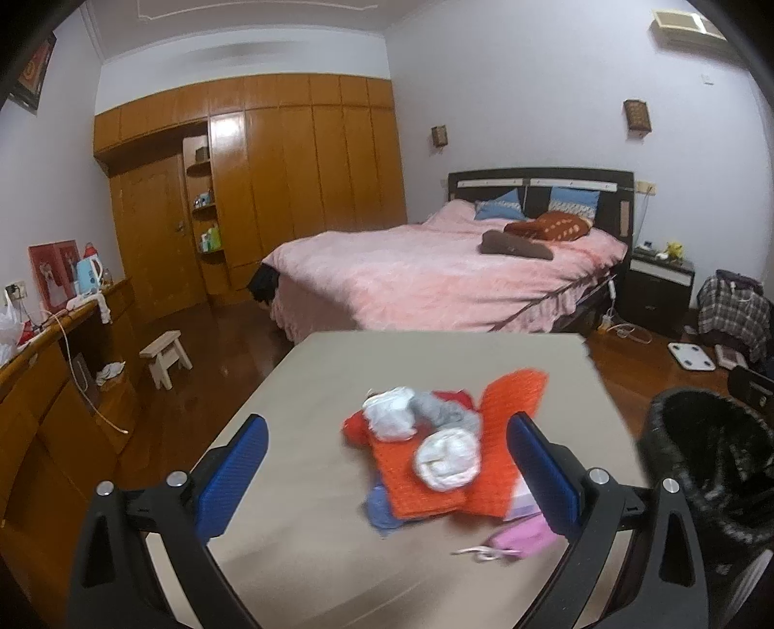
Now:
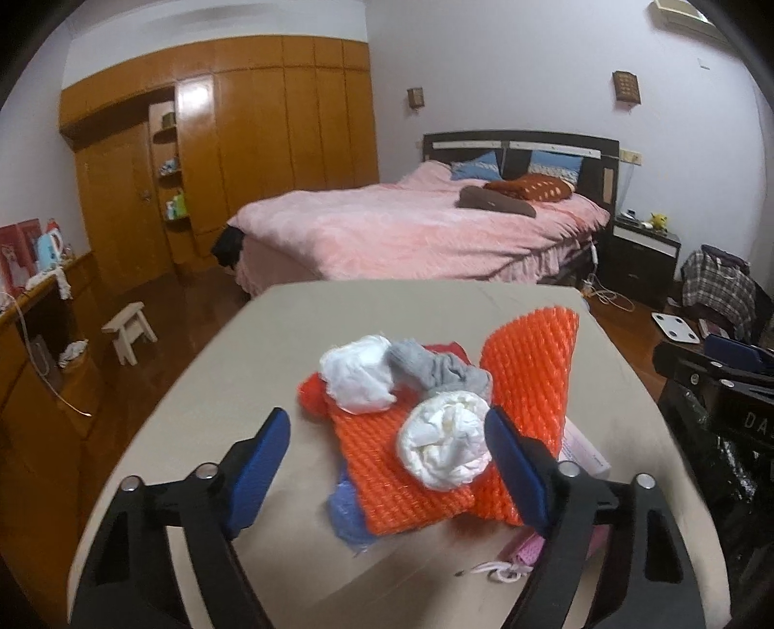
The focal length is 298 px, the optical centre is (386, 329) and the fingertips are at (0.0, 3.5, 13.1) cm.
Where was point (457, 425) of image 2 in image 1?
[450, 449]
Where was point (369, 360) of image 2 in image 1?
[398, 406]
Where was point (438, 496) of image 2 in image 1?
[439, 494]
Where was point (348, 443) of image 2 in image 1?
[382, 461]
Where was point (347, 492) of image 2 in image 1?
[380, 493]
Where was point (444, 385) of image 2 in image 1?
[447, 424]
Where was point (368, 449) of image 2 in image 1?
[395, 464]
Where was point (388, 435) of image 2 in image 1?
[409, 455]
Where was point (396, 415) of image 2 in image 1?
[415, 443]
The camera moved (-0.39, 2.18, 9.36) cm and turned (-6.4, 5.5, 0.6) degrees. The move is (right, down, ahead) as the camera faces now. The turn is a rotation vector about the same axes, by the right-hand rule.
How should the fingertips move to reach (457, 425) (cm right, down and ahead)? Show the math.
Same point in image 1: (450, 449)
Lens distortion: too large to triangulate
Depth by eye ≈ 13.5 cm
Right of the camera ≈ 3.4 cm
Down from the camera ≈ 4.6 cm
From the fingertips = (right, down, depth) - fingertips = (3.4, 4.6, 13.5) - (0.0, 3.5, 13.1) = (3.4, 1.1, 0.4) cm
Would the fingertips close on that exact spot? maybe
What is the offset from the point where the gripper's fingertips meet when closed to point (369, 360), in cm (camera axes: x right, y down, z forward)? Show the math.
Same point in image 1: (398, 406)
Lens distortion: too large to triangulate
Depth by eye ≈ 18.3 cm
Right of the camera = (x - centre x) × depth / focal length = (369 - 386) × 18.3 / 298 = -1.0 cm
Down from the camera = (y - centre y) × depth / focal length = (360 - 329) × 18.3 / 298 = 1.9 cm
From the fingertips = (right, down, depth) - fingertips = (-1.0, 1.9, 18.3) - (0.0, 3.5, 13.1) = (-1.0, -1.6, 5.2) cm
Would the fingertips close on that exact spot? no
